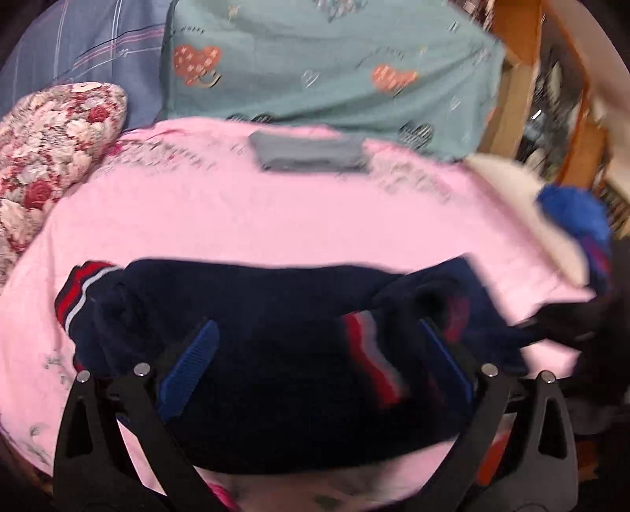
(1) When you look at this picture and think about how far things are from the camera, which would you say is nearer, the bed at column 256, row 220 or the pillows at column 326, row 66?
Options: the pillows | the bed
Solution: the bed
(2) What's the range from the camera to the grey cloth at column 310, row 154?
Options: 0.28 m | 0.16 m | 0.48 m
Solution: 0.48 m
(3) What is the distance between the camera and the point at column 217, row 168?
Options: 0.42 m | 0.29 m
Solution: 0.42 m
(4) Looking at this photo, is the point at column 209, row 160 or the point at column 477, row 137 farther from where the picture was taken?
Options: the point at column 477, row 137 | the point at column 209, row 160
Solution: the point at column 477, row 137
(5) Depth of the point at column 486, row 373 from the viewer?
Options: 0.06 m | 0.03 m | 0.22 m | 0.11 m
Solution: 0.06 m
